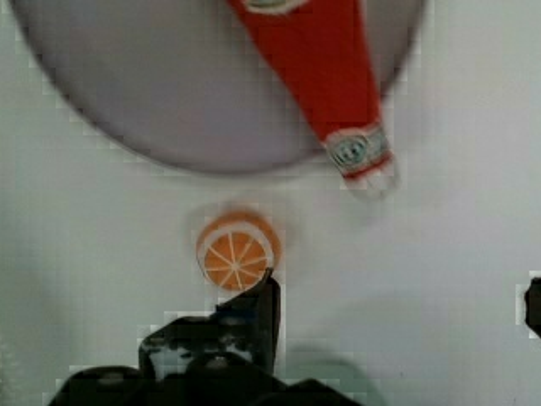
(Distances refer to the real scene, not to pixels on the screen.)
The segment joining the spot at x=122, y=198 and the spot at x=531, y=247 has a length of 0.249 metres.
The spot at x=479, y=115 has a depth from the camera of 0.314 metres.
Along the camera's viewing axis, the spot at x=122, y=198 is 0.327 metres out.
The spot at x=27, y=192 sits 0.327 metres from the camera.
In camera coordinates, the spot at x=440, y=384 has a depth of 0.292 metres.
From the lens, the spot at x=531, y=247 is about 0.304 metres away.
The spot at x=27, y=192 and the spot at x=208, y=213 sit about 0.110 metres from each other.
